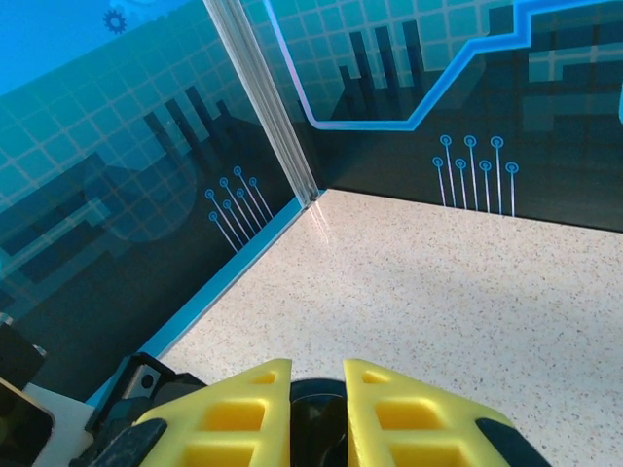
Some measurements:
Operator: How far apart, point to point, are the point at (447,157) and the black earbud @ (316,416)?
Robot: approx. 56 cm
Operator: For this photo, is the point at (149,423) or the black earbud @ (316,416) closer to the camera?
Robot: the point at (149,423)
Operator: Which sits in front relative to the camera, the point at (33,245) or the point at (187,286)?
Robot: the point at (33,245)
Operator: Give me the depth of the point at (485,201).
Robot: approx. 59 cm
